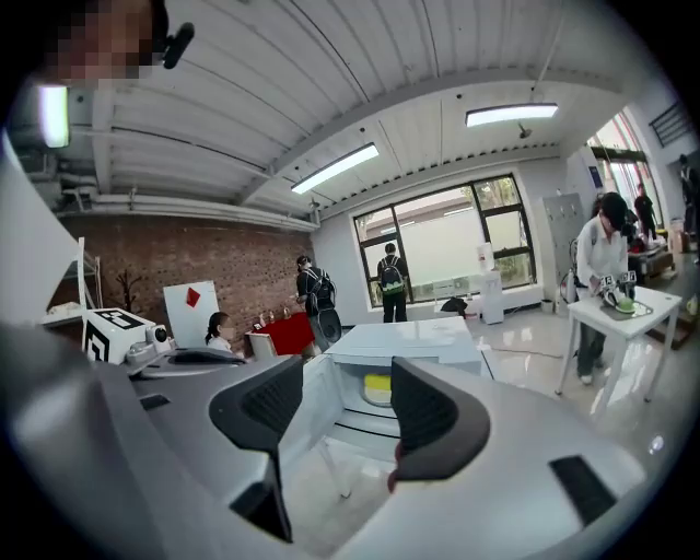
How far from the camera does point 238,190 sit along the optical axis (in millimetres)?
2147

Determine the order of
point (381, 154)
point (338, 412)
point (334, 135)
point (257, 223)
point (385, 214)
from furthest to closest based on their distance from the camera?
point (385, 214)
point (257, 223)
point (381, 154)
point (334, 135)
point (338, 412)

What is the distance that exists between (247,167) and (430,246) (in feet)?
10.837

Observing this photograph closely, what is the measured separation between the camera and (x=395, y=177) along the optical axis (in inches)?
111.86

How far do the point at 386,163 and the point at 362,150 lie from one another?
1.068 meters

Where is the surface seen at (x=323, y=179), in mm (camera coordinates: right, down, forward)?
(-346, -1274, 1939)

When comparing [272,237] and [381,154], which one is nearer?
[381,154]

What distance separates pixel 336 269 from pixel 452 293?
97.52 inches

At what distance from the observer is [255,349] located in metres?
2.219

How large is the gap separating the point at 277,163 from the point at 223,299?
6.688 ft

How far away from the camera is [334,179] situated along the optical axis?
102.43 inches

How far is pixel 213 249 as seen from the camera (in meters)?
2.069

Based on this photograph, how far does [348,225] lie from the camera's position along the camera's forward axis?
141.45 inches

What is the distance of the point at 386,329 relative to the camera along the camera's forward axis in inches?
24.01

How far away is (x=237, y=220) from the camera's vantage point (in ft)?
7.717

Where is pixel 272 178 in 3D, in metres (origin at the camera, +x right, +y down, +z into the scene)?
(-1.021, -1.320, 1.881)

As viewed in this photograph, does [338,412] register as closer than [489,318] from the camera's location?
Yes
